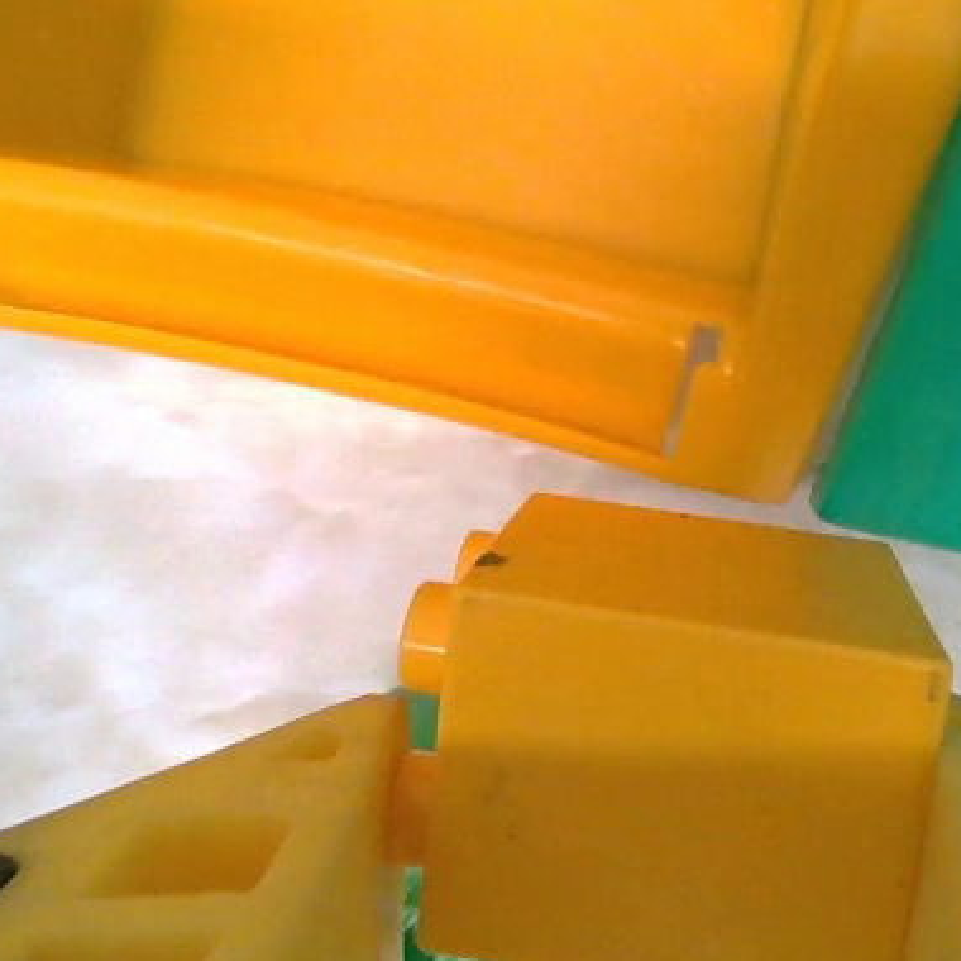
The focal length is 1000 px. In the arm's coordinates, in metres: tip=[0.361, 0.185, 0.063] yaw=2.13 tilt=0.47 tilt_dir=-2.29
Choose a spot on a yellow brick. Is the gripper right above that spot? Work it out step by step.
Yellow brick: pixel (684, 742)
Where the gripper would land: (626, 748)
Gap right in the picture ~ 0.007 m
Gap up in the picture ~ 0.007 m
Picture right, in the arm's axes = (cos(yaw), sin(yaw)) = (cos(2.13), sin(2.13)) = (-0.531, 0.848)
Picture up, in the arm's axes = (-sin(yaw), cos(yaw)) = (-0.848, -0.531)
Move = gap right * picture right + gap up * picture up = 0.007 * (-0.531, 0.848) + 0.007 * (-0.848, -0.531) = (-0.010, 0.002) m
Target = tip + move = (0.361, 0.185) + (-0.010, 0.002) = (0.351, 0.187) m
Distance to move = sqrt((-0.010)**2 + 0.002**2) = 0.010 m
Lined up (within 0.02 m)? 0.010 < 0.02, so yes
